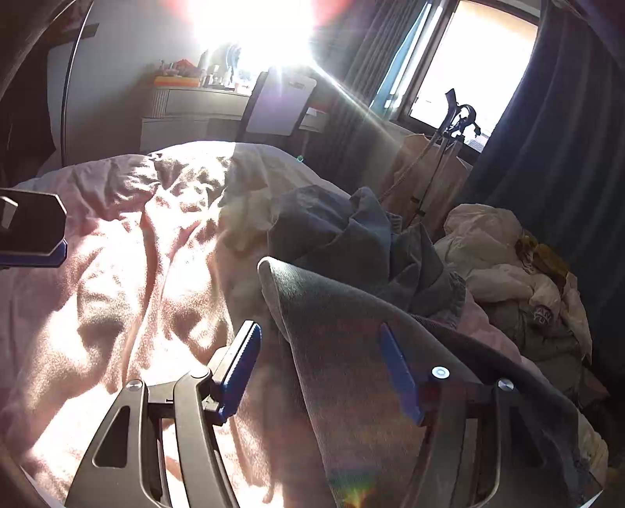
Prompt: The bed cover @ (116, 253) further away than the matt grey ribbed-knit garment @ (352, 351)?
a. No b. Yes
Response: b

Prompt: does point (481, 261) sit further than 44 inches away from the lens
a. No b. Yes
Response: a

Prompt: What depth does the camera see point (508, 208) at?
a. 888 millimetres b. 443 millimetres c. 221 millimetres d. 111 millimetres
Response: a

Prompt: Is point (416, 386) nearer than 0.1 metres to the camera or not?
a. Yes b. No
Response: a

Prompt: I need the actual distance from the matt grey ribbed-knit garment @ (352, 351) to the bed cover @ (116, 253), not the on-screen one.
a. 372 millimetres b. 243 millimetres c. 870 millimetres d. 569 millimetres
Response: b

